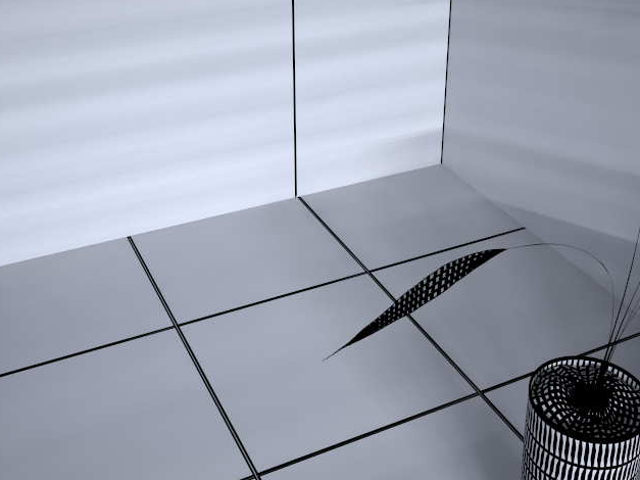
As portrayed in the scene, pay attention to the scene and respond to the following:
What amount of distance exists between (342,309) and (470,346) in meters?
0.38

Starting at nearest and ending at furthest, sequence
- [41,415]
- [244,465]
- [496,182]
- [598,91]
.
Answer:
1. [244,465]
2. [41,415]
3. [598,91]
4. [496,182]

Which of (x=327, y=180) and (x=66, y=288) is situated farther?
(x=327, y=180)

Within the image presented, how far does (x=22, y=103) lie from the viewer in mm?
2614

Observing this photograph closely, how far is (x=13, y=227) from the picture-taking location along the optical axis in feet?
9.16

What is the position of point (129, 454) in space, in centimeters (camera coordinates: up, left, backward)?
(-49, 44, -217)

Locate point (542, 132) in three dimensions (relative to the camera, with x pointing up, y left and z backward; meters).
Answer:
(0.34, -0.70, -2.79)

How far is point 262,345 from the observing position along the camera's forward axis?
8.19 feet

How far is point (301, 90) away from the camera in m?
2.99

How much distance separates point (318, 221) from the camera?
3.05m

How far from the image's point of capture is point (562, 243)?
2.84 metres

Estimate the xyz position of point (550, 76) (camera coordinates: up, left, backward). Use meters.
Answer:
(0.50, -0.70, -2.68)

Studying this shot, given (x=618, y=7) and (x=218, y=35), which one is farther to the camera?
(x=218, y=35)

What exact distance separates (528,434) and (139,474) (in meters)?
0.91

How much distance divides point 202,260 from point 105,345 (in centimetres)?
46

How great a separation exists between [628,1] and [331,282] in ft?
3.86

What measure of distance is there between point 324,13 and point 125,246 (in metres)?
0.98

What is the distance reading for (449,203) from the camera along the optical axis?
315cm

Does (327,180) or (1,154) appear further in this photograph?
(327,180)

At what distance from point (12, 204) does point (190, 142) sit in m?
0.56

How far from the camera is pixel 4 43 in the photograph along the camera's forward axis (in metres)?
2.51

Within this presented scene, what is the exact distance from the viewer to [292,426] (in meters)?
2.24

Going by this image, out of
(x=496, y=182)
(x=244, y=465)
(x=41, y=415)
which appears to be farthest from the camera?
(x=496, y=182)
